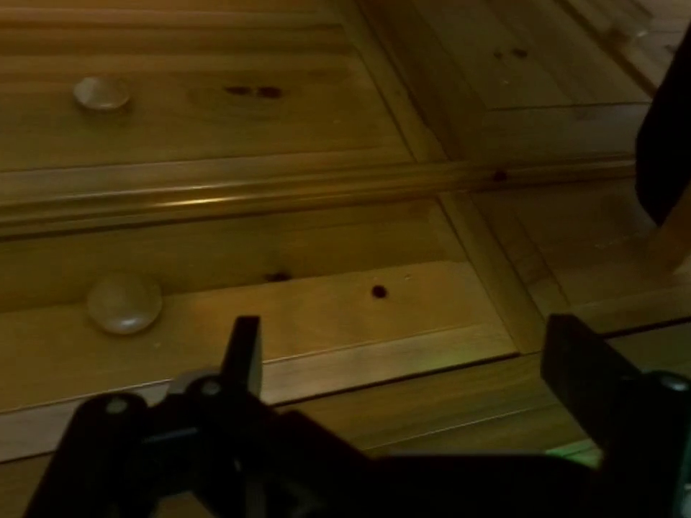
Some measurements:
> Planning a pinch grasp on the round wooden knob: how wide is it? [mm] A rough figure will do. Format: JSON
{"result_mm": 45}
> How far into the scene is the top drawer, counting from the camera? [mm] A rough figure will do. Format: JSON
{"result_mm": 365}
> How far away does the round wooden knob sit from the point where this was shot? [mm] A rough figure will do. Format: JSON
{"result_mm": 322}
